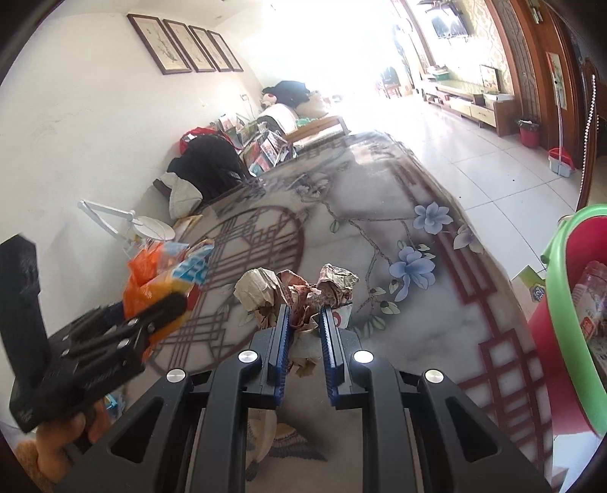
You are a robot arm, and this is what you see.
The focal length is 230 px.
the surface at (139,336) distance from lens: 0.106 m
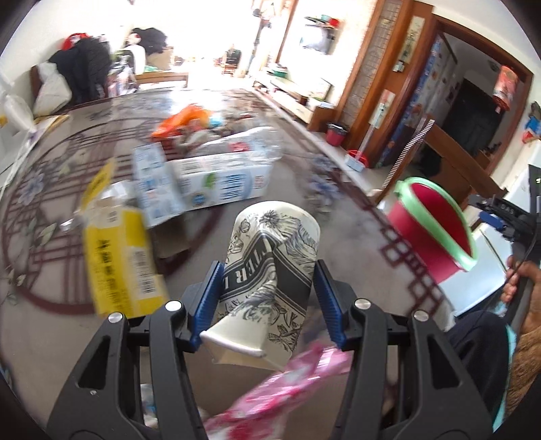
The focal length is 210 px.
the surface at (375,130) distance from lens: 2.020 m
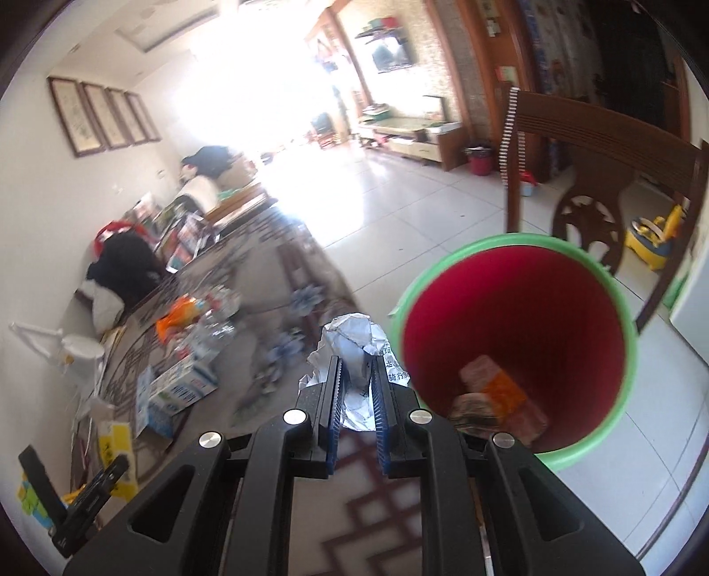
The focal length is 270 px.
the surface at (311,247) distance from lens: 0.516 m
